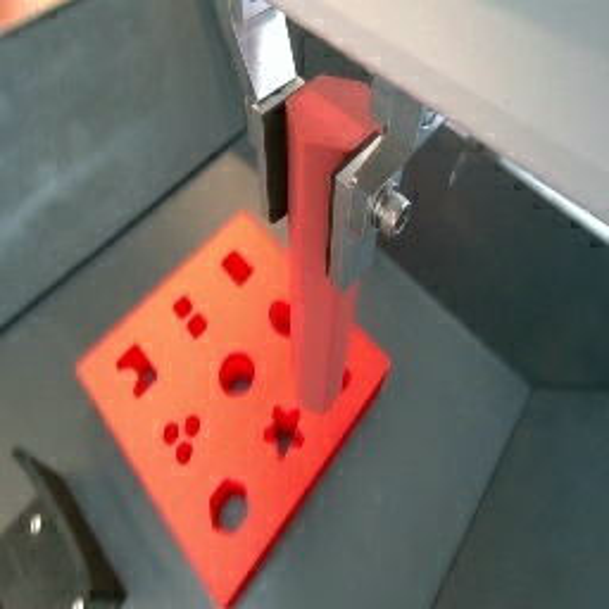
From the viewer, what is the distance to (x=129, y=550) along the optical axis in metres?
0.352

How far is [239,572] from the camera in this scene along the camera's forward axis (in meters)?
0.304

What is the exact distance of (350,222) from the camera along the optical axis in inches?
4.68

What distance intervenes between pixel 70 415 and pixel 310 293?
0.355 metres

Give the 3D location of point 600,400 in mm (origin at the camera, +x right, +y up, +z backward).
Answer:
(303, -73, -368)

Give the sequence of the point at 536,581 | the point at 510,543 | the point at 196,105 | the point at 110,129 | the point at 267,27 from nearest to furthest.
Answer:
the point at 267,27 < the point at 536,581 < the point at 510,543 < the point at 110,129 < the point at 196,105

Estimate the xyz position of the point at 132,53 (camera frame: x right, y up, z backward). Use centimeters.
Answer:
(-22.7, 25.8, -50.4)

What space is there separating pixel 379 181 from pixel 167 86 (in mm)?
516

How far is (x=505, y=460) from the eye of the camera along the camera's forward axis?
390mm

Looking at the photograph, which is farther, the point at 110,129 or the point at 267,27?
the point at 110,129

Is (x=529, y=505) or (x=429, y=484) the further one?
(x=429, y=484)

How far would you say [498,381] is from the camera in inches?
17.11

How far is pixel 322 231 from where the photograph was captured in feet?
0.488

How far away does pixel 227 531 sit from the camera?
353 millimetres

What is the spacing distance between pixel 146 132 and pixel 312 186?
0.465 meters

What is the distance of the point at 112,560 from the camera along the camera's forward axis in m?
0.349

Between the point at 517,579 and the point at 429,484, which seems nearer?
the point at 517,579

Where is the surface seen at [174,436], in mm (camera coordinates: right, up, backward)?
(-120, -97, -360)

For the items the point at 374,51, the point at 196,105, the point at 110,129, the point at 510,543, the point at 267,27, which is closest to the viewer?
the point at 374,51

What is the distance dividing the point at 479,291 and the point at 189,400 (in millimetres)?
331

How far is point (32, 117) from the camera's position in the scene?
0.449 metres

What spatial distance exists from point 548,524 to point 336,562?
19.0 centimetres

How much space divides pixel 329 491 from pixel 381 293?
0.199 meters
